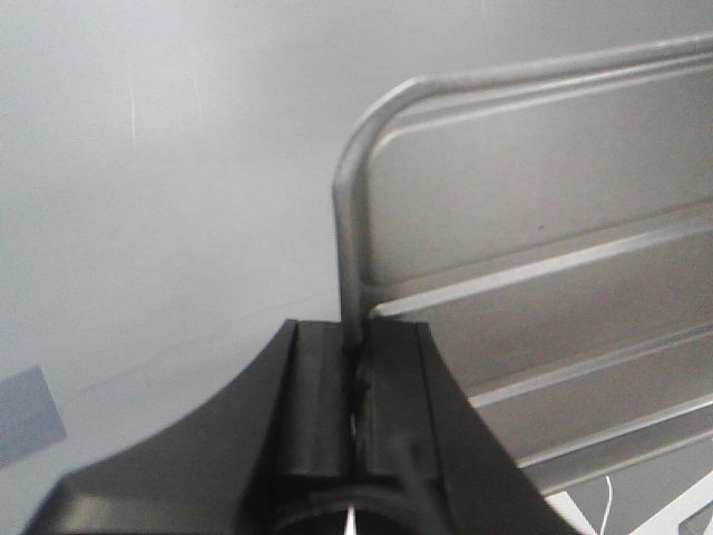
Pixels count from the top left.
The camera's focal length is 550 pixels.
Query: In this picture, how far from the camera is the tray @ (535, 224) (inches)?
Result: It's 5.6 in away.
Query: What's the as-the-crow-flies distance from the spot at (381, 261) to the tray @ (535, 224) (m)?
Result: That's roughly 0.044 m.
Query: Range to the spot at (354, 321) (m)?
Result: Depth: 0.111 m.
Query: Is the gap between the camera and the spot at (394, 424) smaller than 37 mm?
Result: no
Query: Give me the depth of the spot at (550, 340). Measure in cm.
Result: It's about 16.4 cm away.
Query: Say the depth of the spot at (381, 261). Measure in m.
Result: Looks like 0.130 m.
